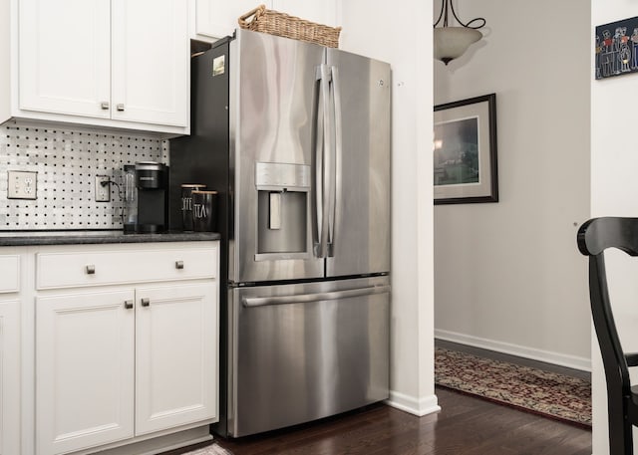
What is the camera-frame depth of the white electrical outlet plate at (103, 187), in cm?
274.8
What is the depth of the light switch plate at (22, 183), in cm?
252.5
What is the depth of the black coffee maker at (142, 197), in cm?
255.3
